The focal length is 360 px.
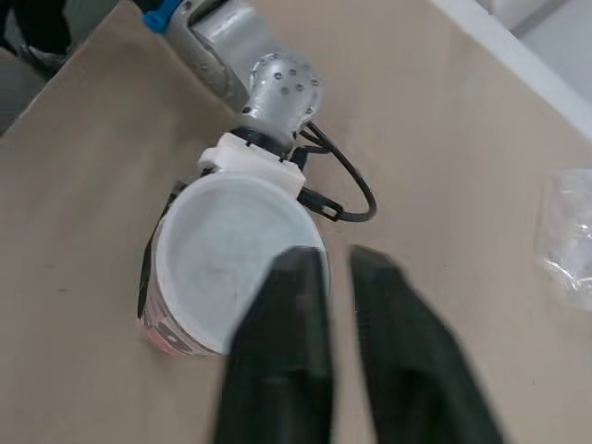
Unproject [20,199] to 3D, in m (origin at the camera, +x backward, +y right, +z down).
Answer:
(-0.225, -0.175, -0.014)

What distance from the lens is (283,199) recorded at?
152 mm

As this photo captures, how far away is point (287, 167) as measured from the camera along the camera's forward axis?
8.59 inches

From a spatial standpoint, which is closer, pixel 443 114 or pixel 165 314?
pixel 165 314

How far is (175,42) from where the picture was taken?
262 mm

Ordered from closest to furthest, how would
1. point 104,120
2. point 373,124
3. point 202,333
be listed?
1. point 202,333
2. point 104,120
3. point 373,124

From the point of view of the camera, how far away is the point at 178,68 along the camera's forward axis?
30.0cm

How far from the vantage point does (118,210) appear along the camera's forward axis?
250 millimetres

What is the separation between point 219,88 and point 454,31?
0.437 m

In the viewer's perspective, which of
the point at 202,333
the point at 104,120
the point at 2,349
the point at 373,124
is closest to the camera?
the point at 202,333

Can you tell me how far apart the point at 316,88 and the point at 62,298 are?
0.215 metres

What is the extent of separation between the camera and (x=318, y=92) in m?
0.252

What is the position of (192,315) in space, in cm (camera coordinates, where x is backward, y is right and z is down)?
(-12.6, -3.7, 3.3)

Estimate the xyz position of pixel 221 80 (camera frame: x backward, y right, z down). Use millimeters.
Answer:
(-262, -55, -104)

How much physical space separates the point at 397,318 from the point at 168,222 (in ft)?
0.295

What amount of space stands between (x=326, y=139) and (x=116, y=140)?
0.161 meters

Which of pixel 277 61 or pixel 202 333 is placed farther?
pixel 277 61

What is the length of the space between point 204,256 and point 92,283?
13.9cm

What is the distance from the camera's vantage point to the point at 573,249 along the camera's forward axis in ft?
1.518

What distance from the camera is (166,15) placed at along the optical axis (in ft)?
0.824

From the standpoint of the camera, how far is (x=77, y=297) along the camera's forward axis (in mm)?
225

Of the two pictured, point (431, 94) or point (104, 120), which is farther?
point (431, 94)

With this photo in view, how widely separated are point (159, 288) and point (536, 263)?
0.491 metres
